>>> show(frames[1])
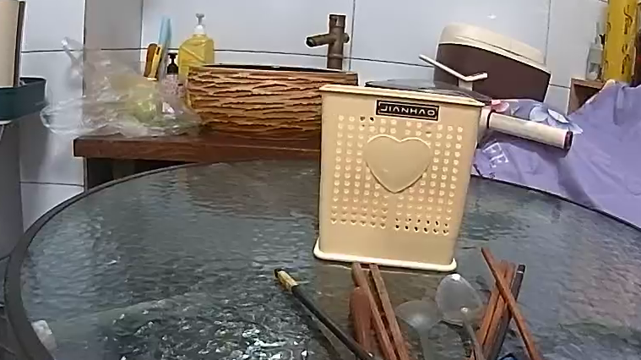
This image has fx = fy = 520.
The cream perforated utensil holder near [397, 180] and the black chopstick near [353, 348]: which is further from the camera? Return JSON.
{"value": "cream perforated utensil holder"}
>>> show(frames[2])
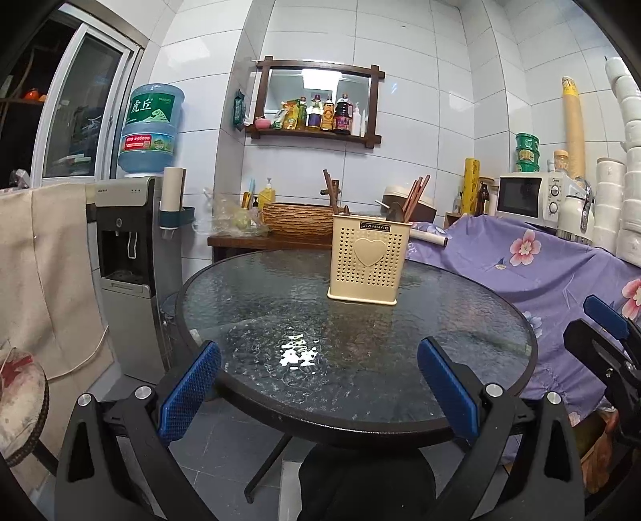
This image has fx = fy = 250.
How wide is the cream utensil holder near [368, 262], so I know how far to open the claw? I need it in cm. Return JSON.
{"value_cm": 13.1}
